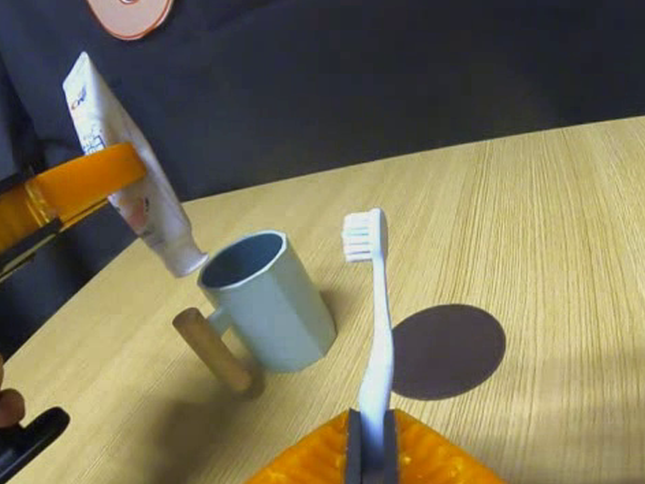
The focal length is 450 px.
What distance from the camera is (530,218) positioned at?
36.2 centimetres

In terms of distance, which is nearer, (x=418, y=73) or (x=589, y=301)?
(x=589, y=301)

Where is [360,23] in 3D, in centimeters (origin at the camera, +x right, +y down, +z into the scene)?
(4.5, -33.6, 52.8)

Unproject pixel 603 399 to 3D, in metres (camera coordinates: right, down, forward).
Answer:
(0.144, 0.097, 0.182)

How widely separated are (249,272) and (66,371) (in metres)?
0.314

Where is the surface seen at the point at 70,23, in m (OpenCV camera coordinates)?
(-0.559, -0.518, 0.716)

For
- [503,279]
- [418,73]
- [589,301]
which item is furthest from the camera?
[418,73]

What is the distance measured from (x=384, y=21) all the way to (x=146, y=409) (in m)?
0.576

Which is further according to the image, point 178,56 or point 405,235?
point 178,56

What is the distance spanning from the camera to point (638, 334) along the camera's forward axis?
0.204 meters

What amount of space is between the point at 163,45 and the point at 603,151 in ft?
2.351

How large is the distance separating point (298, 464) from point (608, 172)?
0.421 metres

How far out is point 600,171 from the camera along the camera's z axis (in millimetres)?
380

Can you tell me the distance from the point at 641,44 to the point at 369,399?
0.546m

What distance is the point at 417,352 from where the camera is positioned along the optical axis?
0.275 metres

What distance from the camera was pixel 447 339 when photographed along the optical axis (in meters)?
0.273

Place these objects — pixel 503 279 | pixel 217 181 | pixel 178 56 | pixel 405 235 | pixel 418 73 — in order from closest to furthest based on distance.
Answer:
pixel 503 279 < pixel 405 235 < pixel 418 73 < pixel 178 56 < pixel 217 181

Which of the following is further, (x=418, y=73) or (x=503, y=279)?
(x=418, y=73)

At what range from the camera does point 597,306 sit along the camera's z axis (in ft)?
0.780

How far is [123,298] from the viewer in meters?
0.577

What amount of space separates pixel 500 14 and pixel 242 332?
49.3 cm

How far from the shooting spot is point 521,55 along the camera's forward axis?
0.466 metres

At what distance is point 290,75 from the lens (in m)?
0.632
